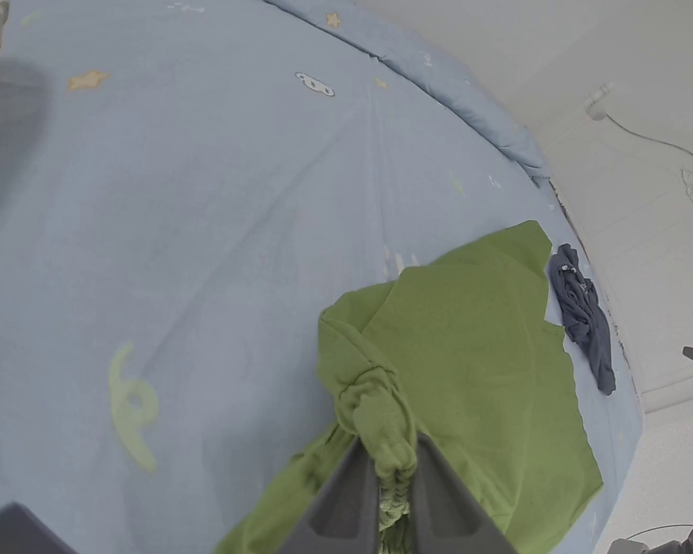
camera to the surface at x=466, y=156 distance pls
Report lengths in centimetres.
Estimated at 48.1 centimetres.

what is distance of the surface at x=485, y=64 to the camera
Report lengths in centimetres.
Looks like 126.8 centimetres.

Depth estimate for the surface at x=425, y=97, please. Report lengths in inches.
I'd say 21.2 inches.

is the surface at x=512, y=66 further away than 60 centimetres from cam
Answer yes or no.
Yes

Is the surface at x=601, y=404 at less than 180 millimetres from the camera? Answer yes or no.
No

